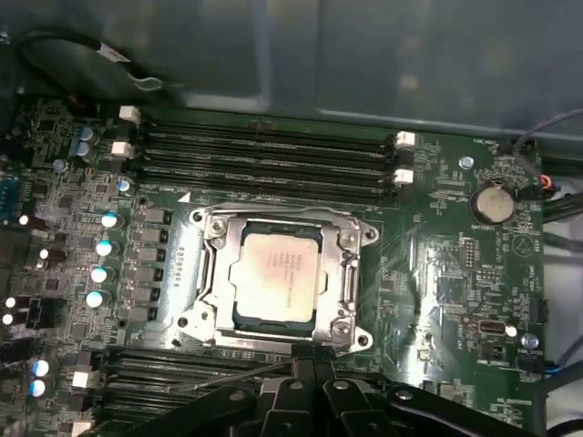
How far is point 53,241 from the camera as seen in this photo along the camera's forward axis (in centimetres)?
19.8

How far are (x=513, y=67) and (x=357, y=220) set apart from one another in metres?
0.10

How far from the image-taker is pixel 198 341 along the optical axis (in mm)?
188

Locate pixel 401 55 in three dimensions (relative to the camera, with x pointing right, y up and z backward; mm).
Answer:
(46, 70, -150)

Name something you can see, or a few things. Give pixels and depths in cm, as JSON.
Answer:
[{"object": "motherboard socket", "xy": [211, 274], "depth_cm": 19.0}]

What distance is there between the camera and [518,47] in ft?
0.45

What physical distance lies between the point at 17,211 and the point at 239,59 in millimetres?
150

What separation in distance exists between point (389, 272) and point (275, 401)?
0.11 metres

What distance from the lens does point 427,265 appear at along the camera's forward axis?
7.75 inches

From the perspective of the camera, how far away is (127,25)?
0.500 feet

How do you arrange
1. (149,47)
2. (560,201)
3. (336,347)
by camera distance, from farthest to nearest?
(560,201) > (336,347) > (149,47)

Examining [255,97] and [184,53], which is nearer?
[184,53]

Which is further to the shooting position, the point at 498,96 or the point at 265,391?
the point at 498,96

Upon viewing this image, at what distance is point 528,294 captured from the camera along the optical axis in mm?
195

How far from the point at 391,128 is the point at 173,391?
0.19 m

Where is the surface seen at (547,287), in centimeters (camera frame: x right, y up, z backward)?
(15.1, -3.8, -20.9)

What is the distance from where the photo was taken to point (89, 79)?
192 millimetres

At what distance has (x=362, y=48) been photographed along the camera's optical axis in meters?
0.15
